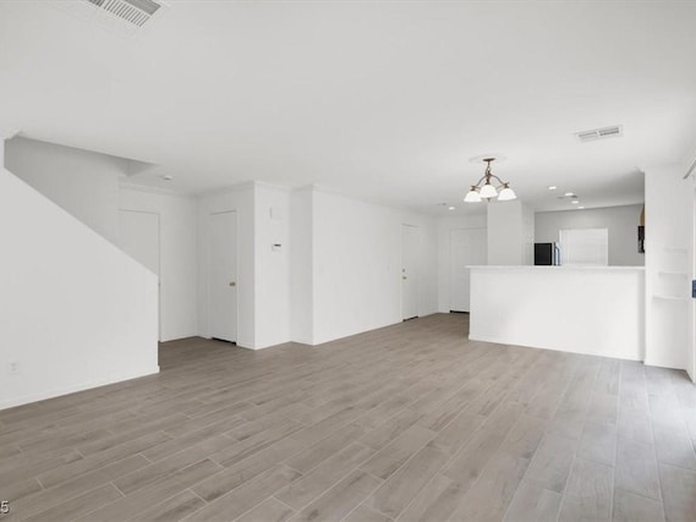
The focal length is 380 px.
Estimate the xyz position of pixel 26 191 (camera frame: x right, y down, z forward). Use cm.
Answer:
(-312, -68, 351)

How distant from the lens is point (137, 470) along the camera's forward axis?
2.37m

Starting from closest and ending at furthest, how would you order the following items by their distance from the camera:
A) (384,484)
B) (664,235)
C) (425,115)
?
(384,484) → (425,115) → (664,235)

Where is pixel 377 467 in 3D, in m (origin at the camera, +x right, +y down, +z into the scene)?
(0.19, 1.33, 2.45)

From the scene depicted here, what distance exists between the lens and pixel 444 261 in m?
10.1

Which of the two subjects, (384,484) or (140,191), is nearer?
(384,484)

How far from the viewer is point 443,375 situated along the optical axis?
14.5 feet

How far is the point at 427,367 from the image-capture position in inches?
188

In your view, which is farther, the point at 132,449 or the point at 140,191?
the point at 140,191

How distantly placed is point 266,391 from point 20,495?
2.04 m

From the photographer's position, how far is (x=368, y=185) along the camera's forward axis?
595 cm

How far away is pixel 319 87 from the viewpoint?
8.54 feet

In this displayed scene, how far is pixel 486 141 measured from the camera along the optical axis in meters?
3.86

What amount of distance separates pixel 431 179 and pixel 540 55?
11.1 ft

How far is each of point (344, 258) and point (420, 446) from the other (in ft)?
14.0

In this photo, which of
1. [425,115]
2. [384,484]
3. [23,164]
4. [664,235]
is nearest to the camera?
[384,484]

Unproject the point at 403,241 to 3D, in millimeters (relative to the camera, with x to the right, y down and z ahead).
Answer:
(1226, -442, 8556)

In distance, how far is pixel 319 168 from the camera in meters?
4.85

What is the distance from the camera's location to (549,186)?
6263mm

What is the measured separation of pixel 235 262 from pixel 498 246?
211 inches

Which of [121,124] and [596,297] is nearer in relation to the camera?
[121,124]

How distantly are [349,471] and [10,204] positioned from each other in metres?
3.81

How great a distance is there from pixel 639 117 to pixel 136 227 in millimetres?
6400
